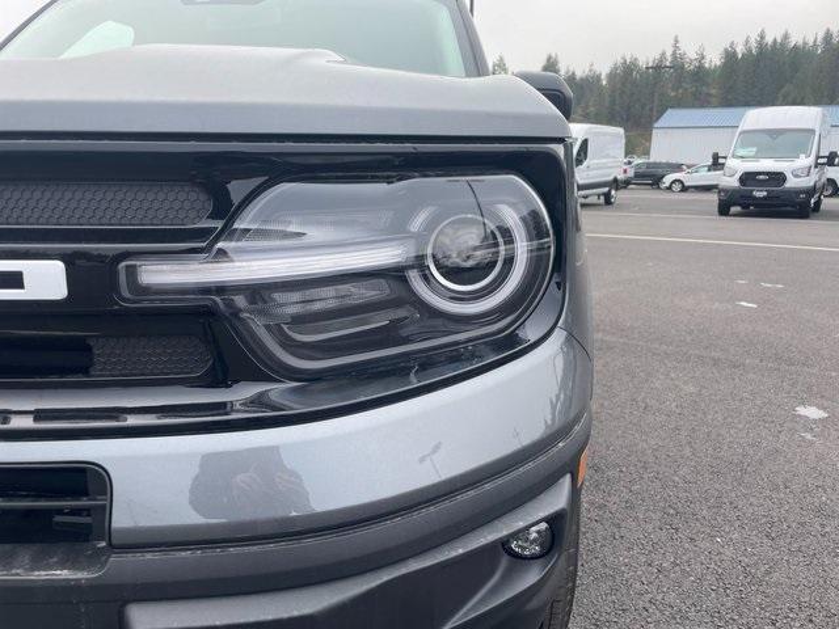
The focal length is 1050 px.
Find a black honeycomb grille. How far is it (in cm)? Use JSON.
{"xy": [148, 357], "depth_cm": 125.5}
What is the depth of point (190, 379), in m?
1.252
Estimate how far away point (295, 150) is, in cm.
123.7
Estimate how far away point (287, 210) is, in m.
1.260
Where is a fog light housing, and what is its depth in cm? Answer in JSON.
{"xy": [531, 543], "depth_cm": 136.7}
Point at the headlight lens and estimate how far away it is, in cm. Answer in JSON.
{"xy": [366, 270], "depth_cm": 129.0}
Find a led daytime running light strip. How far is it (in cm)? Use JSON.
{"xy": [273, 266], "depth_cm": 124.6}
